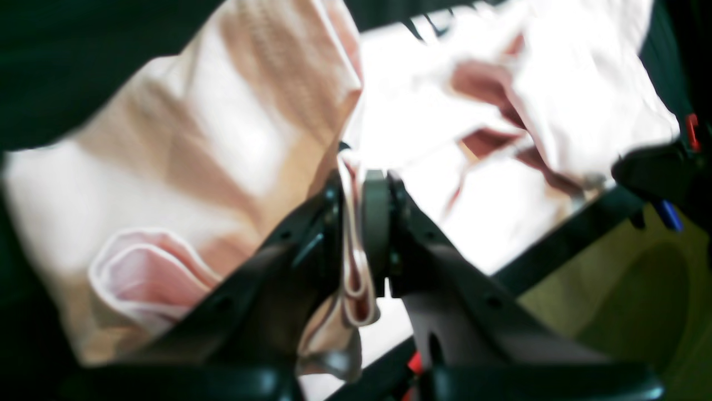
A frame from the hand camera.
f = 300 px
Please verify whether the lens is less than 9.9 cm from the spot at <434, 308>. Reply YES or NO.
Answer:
YES
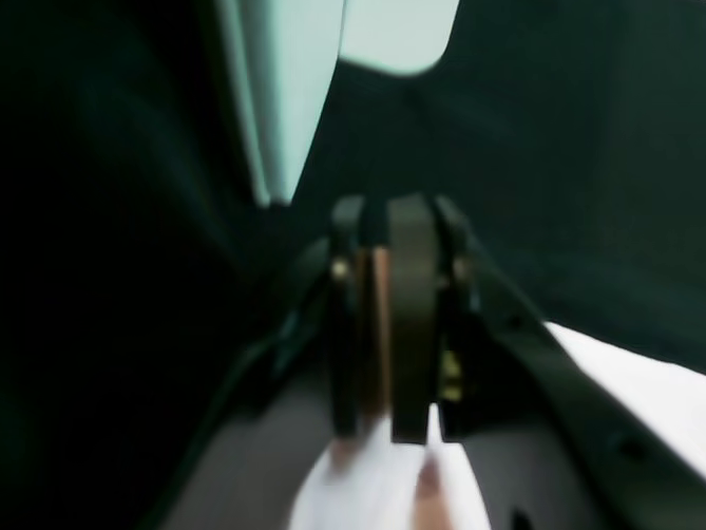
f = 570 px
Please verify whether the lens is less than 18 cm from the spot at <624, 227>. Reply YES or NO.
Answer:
NO
